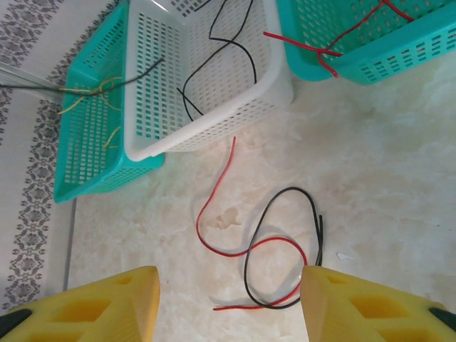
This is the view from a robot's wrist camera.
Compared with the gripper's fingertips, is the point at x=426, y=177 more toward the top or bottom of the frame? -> top
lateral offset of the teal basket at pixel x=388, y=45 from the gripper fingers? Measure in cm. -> 11.2 cm to the right
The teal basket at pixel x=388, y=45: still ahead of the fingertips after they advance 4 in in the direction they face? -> yes
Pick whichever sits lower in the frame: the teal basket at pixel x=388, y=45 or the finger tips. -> the finger tips
